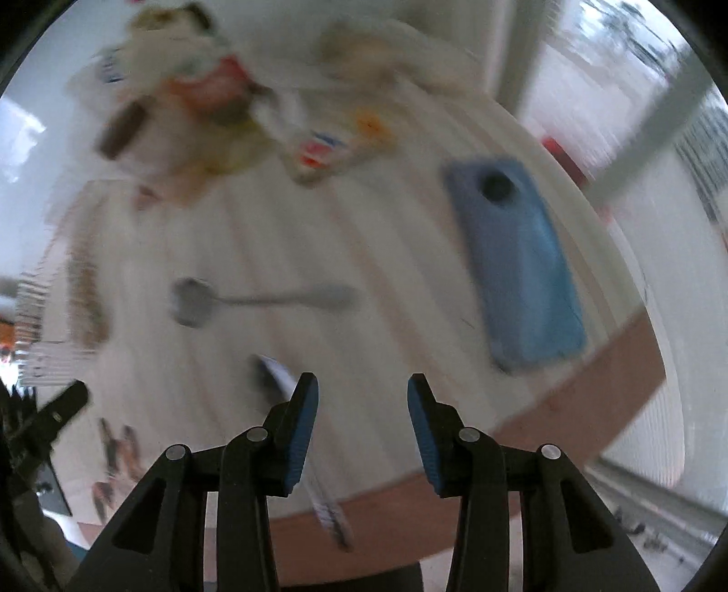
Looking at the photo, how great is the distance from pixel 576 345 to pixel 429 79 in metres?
0.28

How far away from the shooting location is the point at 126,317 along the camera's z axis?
0.23 m

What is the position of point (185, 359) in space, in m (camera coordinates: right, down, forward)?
(-0.151, 0.041, 0.205)

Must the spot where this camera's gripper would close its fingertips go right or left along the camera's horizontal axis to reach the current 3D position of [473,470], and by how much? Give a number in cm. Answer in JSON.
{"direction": "right", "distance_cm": 2.8}

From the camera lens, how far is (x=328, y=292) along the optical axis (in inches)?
7.61

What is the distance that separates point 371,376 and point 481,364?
7.4 centimetres

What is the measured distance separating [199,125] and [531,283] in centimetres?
32.0

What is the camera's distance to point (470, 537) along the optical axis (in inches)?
1.56

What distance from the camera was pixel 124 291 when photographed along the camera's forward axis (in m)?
0.23

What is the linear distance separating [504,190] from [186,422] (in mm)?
324

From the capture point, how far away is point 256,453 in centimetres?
6.7

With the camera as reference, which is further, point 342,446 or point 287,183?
point 287,183

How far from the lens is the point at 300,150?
0.676 feet

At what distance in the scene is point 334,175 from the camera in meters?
0.21

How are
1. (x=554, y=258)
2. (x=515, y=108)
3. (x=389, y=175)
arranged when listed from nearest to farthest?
(x=554, y=258)
(x=389, y=175)
(x=515, y=108)

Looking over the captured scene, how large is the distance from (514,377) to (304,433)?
0.14m

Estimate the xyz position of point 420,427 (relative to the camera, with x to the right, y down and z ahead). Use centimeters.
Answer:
(2.1, 4.0, 9.1)

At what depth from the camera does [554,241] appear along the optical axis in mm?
170

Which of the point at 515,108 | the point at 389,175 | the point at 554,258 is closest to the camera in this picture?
the point at 554,258

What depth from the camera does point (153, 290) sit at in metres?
0.22

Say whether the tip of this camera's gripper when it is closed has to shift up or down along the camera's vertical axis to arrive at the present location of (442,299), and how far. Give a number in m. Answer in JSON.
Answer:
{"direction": "up", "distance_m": 0.045}

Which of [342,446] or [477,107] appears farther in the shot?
[477,107]

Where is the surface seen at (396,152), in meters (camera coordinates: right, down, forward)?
(0.029, -0.131, 0.202)

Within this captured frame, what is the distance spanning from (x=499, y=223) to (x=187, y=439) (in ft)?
1.01

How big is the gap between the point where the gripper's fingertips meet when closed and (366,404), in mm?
55

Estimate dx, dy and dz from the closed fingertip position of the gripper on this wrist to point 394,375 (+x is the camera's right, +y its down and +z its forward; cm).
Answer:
(2.0, 0.5, 4.9)
